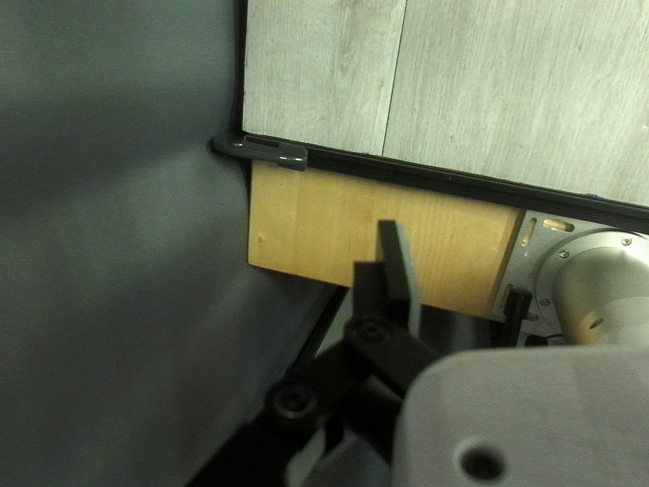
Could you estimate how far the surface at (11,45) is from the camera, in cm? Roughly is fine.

30 centimeters

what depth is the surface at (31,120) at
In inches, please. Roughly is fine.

13 inches

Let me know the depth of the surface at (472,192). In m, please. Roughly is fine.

0.48 meters

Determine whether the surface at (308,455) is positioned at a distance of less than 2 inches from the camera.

No

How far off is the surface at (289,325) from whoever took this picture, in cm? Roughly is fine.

73 centimeters

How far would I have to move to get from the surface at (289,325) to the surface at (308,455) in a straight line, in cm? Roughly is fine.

64 centimeters

